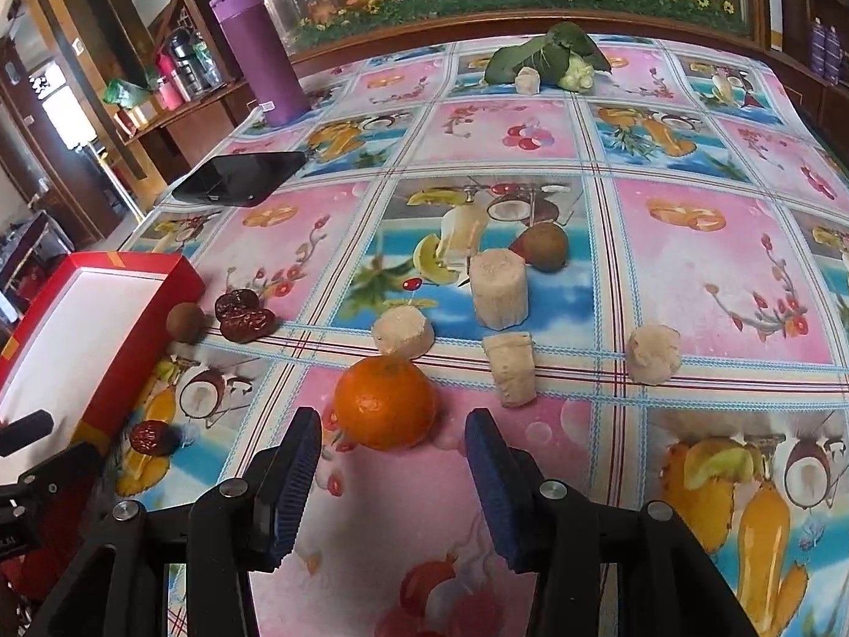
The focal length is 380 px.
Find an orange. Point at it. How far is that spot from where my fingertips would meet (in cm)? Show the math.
Where the fingertips would meet: pixel (391, 423), depth: about 12.9 cm
Orange: pixel (383, 398), depth: about 11.8 cm
Forward = object depth - fingertip depth = 11.8 - 12.9 = -1.1 cm
Right of the fingertips: about -0.3 cm
Down from the fingertips: about -1.1 cm
Distance = sqrt(forward^2 + right^2 + down^2) = sqrt((-1.1)^2 + (-0.3)^2 + (-1.1)^2) = 1.6 cm
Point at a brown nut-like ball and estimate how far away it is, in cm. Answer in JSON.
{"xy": [185, 321], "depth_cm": 19.6}
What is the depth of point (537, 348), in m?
0.144
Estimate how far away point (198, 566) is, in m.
0.050
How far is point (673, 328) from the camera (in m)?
0.127
